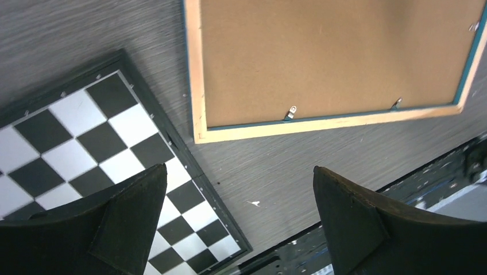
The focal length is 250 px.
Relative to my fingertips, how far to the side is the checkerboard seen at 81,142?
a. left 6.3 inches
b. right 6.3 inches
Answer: a
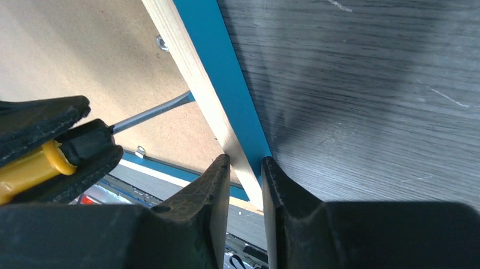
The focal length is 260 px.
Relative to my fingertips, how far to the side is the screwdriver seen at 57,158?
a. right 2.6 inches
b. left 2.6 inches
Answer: b
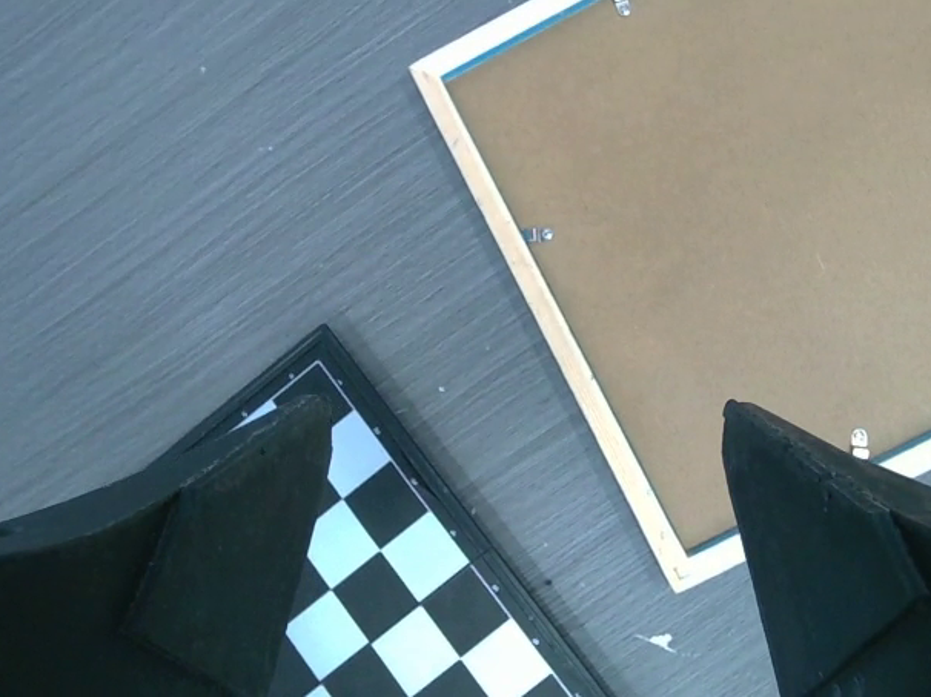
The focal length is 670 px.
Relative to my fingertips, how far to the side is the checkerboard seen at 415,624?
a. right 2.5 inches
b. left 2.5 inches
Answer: b
